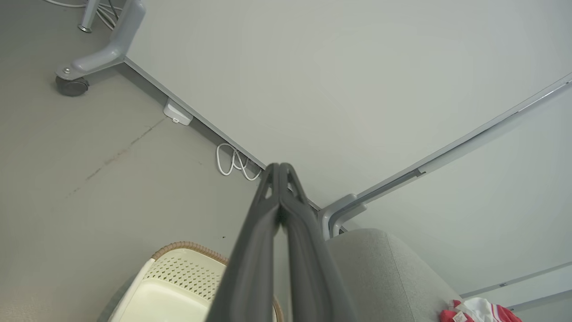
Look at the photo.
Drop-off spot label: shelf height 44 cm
Figure out whether the surface at (490, 212) or the basket at (188, 273) is nearer the camera.
Answer:
Pretty sure it's the basket at (188, 273).
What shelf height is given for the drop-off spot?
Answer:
The shelf height given is 44 cm.
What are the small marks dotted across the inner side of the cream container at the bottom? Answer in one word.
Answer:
Holes
Tell me the distance between the camera and the surface at (118, 204). A rough figure will do.
Answer:
I'd say 0.48m.
Along the optical axis, what's the offset from the surface at (355, 19) to the surface at (204, 150)? A rough figure will do.
Answer:
0.22m farther.
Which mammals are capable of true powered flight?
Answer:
Bats
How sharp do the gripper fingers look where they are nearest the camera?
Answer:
Blurry and out of focus
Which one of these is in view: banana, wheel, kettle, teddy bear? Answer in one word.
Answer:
Wheel
